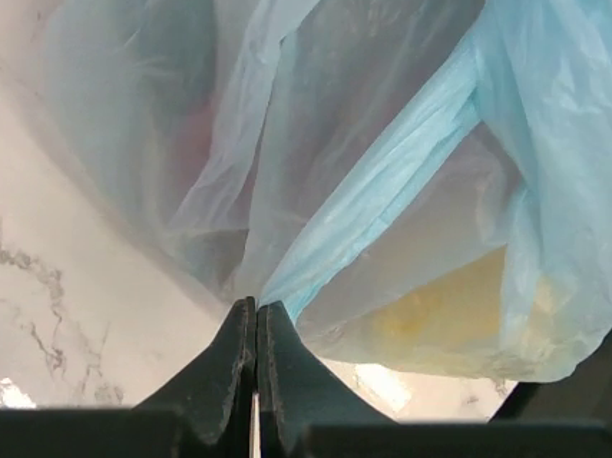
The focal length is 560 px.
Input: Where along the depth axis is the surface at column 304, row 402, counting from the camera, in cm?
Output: roughly 8.2 cm
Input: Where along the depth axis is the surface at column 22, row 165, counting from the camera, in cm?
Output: roughly 25.7 cm
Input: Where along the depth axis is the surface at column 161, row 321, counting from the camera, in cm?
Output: roughly 27.1 cm
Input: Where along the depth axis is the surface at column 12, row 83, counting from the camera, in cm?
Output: roughly 25.8 cm
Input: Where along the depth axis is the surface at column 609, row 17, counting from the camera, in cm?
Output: roughly 14.0 cm
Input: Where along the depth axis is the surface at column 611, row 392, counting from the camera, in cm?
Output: roughly 35.1 cm
